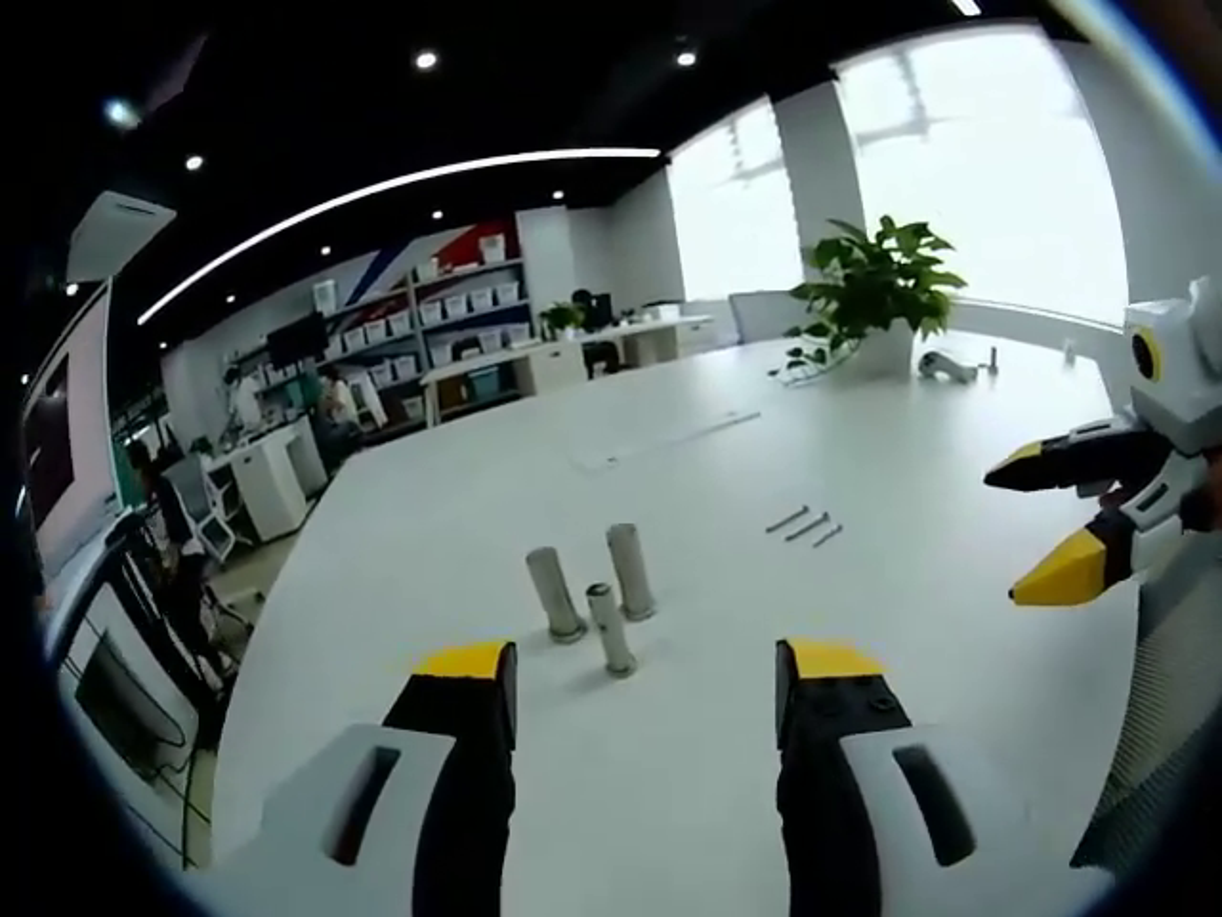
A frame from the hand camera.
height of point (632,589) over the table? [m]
0.025 m.
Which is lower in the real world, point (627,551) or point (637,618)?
Point (637,618).
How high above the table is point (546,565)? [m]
0.060 m.
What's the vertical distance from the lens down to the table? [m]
0.192 m.
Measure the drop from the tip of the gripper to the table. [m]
0.093 m.
